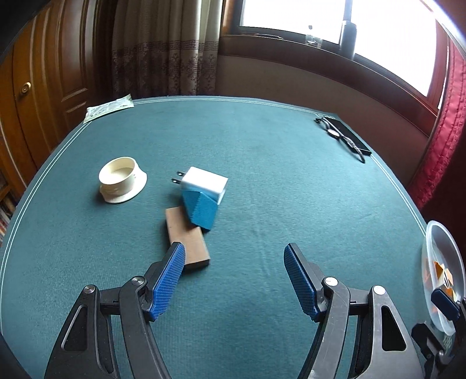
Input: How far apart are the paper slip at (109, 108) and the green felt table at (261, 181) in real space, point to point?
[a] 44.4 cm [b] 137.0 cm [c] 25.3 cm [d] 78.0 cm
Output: a
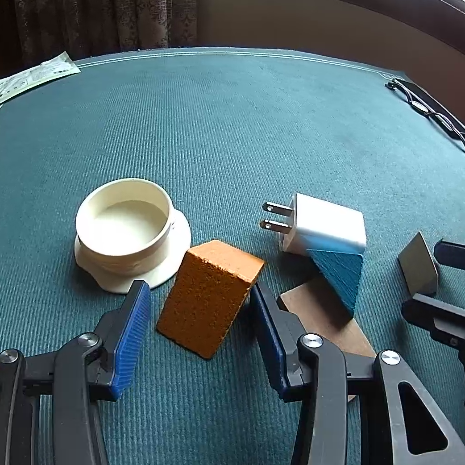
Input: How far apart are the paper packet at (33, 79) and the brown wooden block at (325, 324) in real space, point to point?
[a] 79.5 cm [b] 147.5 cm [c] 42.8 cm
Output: c
